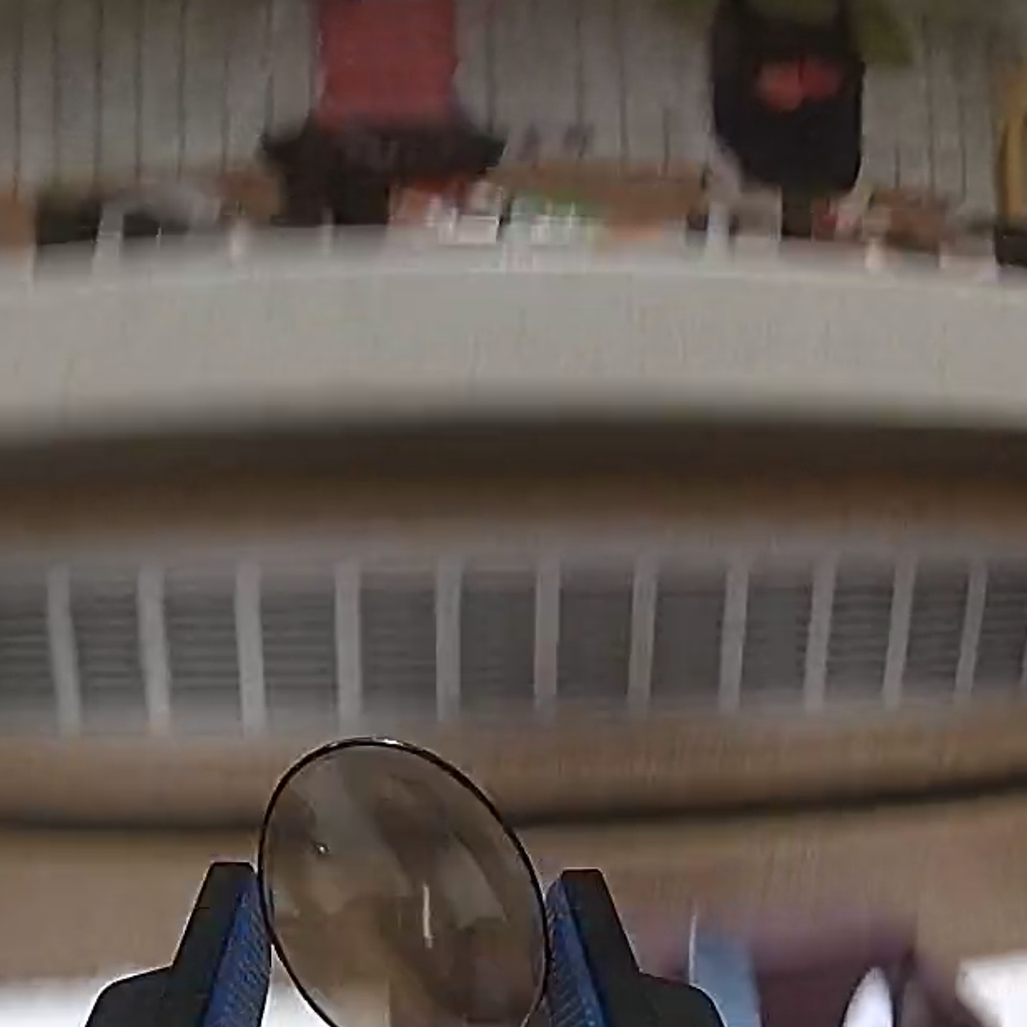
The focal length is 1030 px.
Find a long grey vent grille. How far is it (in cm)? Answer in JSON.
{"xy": [863, 626], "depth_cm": 39.0}
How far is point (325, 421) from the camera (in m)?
0.364
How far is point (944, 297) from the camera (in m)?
0.326
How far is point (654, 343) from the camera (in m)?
0.334
